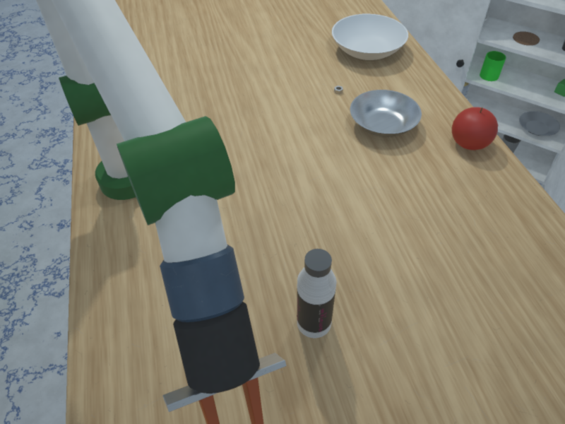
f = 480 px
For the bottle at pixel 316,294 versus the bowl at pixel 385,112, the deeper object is the bowl.
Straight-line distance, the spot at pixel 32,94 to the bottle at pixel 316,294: 90 inches.
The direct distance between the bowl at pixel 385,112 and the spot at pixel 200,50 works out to 18 inches.
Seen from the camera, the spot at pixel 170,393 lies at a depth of 16 inches.
